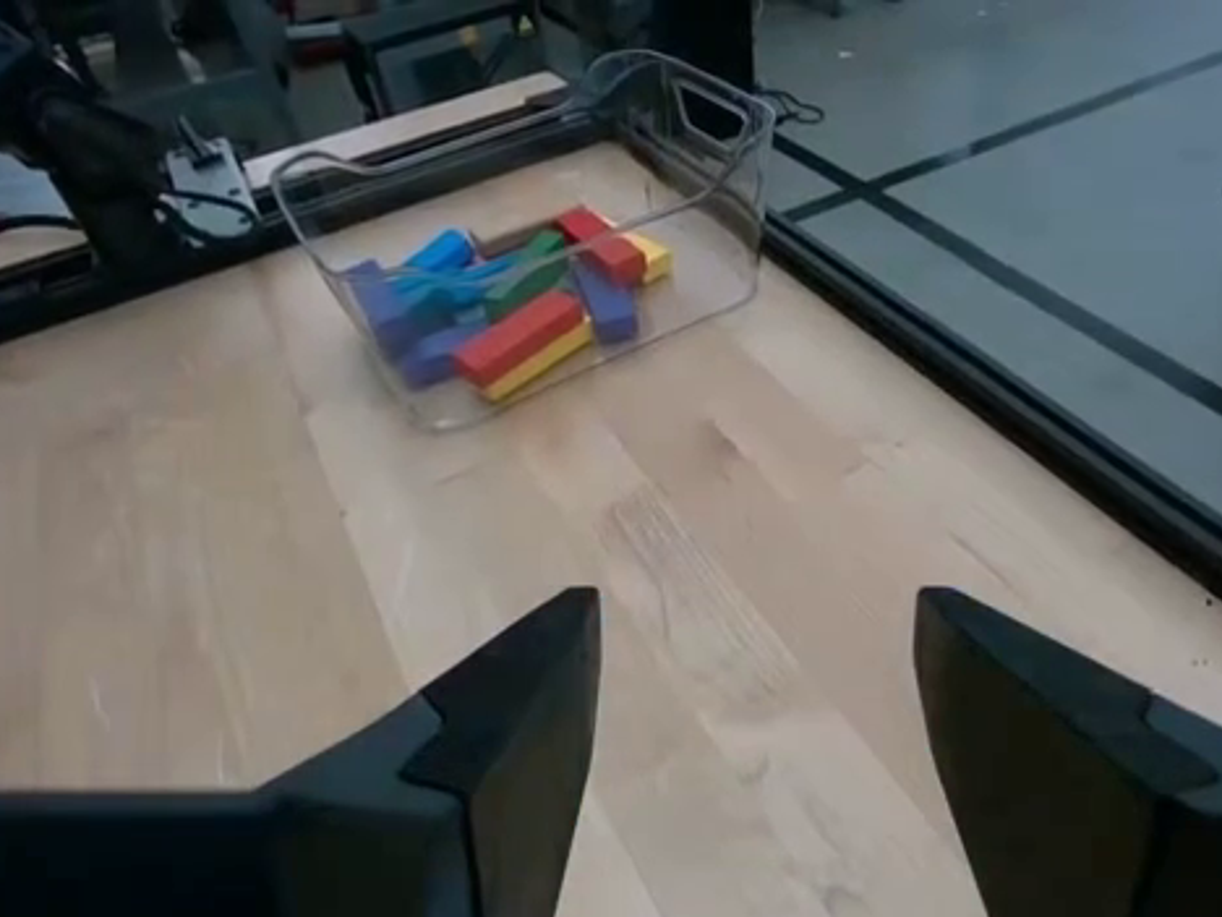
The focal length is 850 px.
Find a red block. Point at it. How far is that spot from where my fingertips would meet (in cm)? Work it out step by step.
Where the fingertips would meet: pixel (766, 617), depth: about 10.9 cm
Red block: pixel (549, 314), depth: about 47.2 cm
Ahead = object depth - fingertip depth = 47.2 - 10.9 = 36.3 cm
Right of the fingertips: about -8.5 cm
Down from the fingertips: about -10.7 cm
Straight-line distance = sqrt(ahead^2 + right^2 + down^2) = sqrt(36.3^2 + (-8.5)^2 + (-10.7)^2) = 38.8 cm
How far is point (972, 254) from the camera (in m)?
2.090
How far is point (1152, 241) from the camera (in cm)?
205.5
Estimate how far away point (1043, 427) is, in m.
0.399
